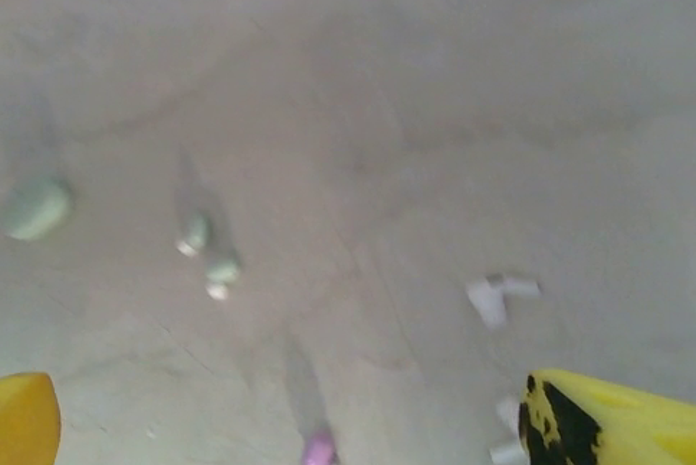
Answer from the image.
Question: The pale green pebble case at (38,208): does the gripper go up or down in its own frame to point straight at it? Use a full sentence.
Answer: For pointing at the pale green pebble case at (38,208), the required vertical shift in the gripper's frame is down.

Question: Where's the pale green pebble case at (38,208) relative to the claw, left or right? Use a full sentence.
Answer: With respect to the fingers, the pale green pebble case at (38,208) is located on the left.

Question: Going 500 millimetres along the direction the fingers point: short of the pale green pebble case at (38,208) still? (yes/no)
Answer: No.

